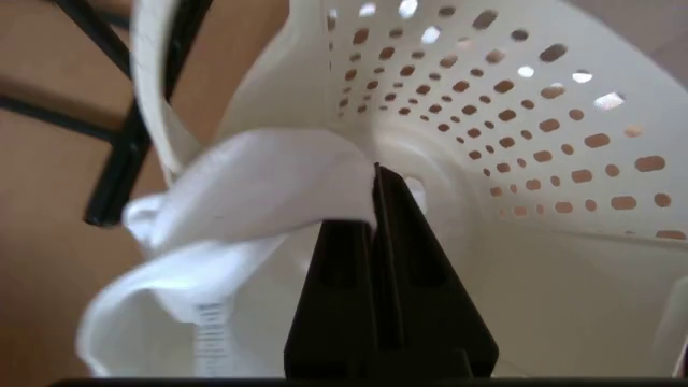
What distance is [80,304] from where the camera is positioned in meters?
0.471

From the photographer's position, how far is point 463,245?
1.788ft

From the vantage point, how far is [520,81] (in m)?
0.356

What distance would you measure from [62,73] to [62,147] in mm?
111

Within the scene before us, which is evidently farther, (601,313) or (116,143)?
(116,143)

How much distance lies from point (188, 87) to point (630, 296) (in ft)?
2.001

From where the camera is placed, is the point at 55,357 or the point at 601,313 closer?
the point at 601,313

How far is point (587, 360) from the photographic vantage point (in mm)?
317

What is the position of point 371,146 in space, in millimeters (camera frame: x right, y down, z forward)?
(45, -73, 545)

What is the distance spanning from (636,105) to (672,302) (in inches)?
6.91

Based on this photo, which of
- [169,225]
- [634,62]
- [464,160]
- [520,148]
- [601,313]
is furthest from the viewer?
[464,160]

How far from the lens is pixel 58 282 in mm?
469

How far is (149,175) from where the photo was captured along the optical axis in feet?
1.648

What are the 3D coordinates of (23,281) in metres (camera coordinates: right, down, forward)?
(-0.432, 0.119, 0.462)

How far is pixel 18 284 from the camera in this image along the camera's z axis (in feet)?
1.511

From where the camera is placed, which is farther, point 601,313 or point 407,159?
point 407,159

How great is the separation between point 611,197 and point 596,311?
0.390ft

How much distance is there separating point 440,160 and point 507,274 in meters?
0.197

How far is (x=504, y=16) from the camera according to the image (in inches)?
11.59

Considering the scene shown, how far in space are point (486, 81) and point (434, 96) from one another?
7.0 centimetres

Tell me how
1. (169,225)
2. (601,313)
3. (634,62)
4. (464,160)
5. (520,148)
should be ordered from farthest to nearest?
(464,160), (520,148), (601,313), (634,62), (169,225)

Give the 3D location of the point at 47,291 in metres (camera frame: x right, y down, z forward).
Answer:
(-0.402, 0.135, 0.466)

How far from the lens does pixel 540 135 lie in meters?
0.400
